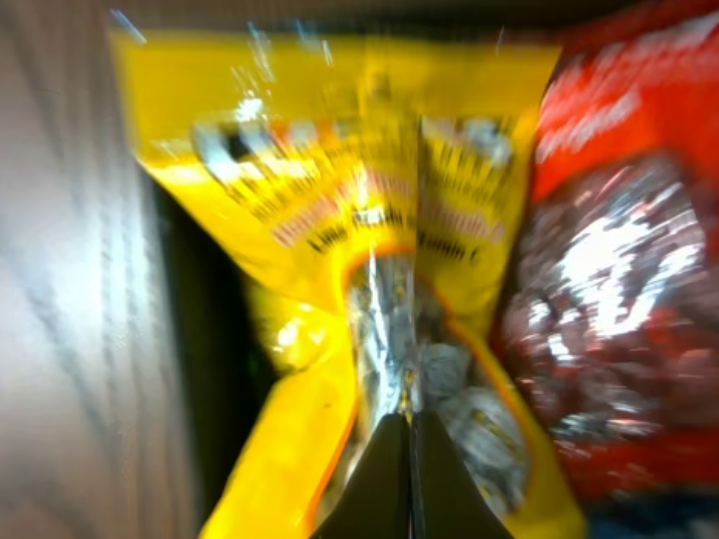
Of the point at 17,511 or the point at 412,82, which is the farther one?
the point at 17,511

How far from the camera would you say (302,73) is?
0.436 ft

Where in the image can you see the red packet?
(654,300)

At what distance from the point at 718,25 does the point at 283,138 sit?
0.404 feet

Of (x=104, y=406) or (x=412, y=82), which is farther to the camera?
(x=104, y=406)

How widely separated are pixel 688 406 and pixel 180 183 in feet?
0.491

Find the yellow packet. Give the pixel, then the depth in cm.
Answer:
(313, 192), 13.8 cm

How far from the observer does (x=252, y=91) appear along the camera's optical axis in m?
0.134

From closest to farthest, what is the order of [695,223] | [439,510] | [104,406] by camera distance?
[439,510]
[695,223]
[104,406]

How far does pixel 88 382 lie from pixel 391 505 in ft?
0.600

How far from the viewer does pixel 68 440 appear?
0.681 feet

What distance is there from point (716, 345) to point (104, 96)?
0.777 ft

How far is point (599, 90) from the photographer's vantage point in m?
0.138

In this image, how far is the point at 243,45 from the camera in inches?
5.02

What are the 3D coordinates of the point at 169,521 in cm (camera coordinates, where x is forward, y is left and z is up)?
(20.1, 7.3, -9.8)

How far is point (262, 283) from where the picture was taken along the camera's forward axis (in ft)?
0.517

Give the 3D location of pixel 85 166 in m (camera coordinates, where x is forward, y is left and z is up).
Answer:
(0.214, 0.111, 0.042)

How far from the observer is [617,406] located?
13.4 centimetres

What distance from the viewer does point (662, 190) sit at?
12.9 cm
